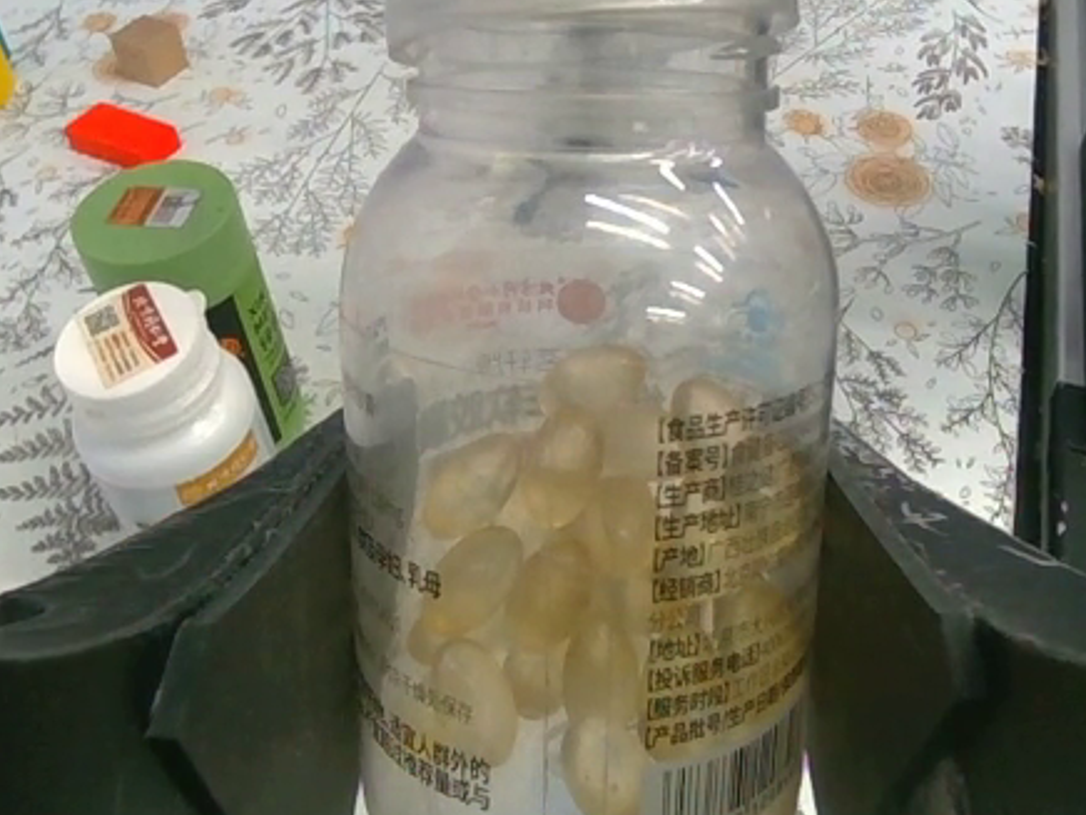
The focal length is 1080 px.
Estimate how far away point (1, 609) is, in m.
0.074
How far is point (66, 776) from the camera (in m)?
0.056
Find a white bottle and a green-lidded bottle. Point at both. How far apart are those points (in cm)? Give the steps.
White bottle: pixel (165, 424), depth ≈ 28.2 cm
Green-lidded bottle: pixel (158, 225), depth ≈ 32.0 cm
Gap across the image ≈ 5.8 cm
Depth gap = 32.0 − 28.2 = 3.8 cm
Straight-line distance = √(gap across the image² + depth gap²) = √(5.8² + 3.8²) = 6.9 cm
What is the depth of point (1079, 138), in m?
0.515
